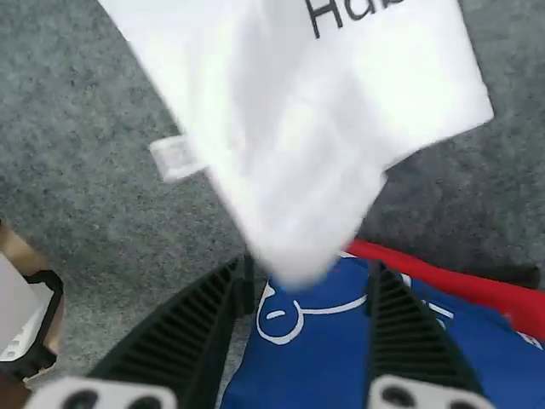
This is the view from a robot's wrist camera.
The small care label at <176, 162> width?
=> 2.1 cm, roughly.
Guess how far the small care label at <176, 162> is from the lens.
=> Maybe 21.2 cm.
